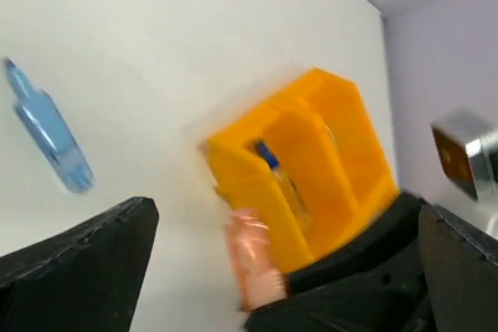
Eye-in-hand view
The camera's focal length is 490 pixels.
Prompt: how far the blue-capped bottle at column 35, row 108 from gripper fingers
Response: approx 12.0 in

